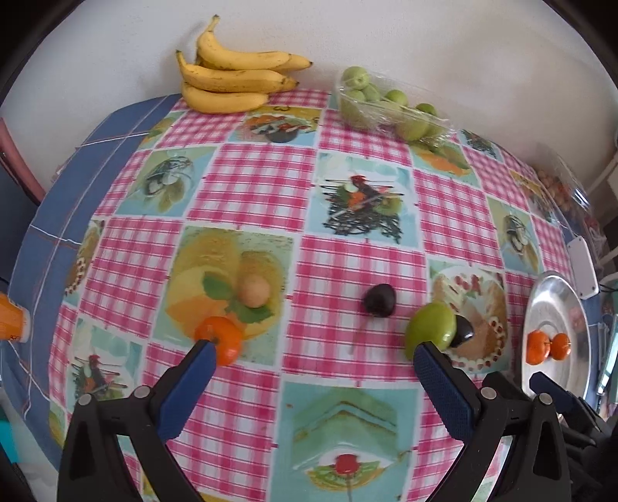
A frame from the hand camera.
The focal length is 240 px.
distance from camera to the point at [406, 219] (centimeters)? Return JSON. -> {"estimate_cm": 23.2}
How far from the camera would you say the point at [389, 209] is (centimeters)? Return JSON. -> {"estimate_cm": 23.5}
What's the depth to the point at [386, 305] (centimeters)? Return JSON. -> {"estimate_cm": 17.7}
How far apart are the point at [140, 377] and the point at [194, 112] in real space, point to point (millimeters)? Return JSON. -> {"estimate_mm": 398}
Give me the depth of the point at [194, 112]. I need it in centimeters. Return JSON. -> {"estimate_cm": 30.0}
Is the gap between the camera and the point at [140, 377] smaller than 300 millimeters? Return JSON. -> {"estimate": true}
